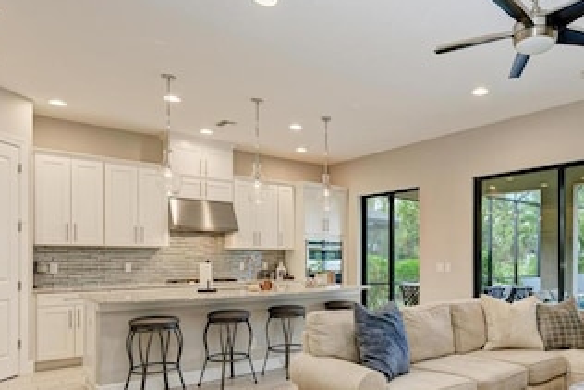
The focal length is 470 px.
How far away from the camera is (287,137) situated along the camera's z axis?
703 centimetres

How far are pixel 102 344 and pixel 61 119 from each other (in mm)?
3284

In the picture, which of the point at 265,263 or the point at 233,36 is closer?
the point at 233,36

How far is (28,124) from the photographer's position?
5.96 m

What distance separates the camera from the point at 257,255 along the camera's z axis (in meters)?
7.90

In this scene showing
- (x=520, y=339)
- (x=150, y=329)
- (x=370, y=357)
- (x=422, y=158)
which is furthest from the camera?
(x=422, y=158)

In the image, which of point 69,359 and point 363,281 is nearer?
point 69,359

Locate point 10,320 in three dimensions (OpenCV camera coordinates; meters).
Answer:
(-2.83, 1.36, 5.51)

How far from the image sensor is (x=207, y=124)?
652 cm

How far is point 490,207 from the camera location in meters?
5.86

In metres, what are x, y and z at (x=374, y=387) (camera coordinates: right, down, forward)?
(0.50, 1.15, 2.66)

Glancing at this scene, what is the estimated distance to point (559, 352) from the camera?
3598mm

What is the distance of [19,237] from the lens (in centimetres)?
572

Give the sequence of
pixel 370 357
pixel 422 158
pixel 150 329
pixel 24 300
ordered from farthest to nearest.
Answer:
pixel 422 158, pixel 24 300, pixel 150 329, pixel 370 357

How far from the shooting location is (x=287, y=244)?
311 inches

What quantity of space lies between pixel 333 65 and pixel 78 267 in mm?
4178

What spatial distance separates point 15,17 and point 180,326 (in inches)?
108

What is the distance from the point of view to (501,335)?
379 cm

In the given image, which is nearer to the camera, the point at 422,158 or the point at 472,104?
the point at 472,104

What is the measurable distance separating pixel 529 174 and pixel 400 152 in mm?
2200

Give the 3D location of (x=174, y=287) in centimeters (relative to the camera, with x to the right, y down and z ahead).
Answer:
(-143, 123, 642)

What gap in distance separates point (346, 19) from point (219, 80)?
1751 millimetres

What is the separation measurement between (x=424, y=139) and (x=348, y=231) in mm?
2245
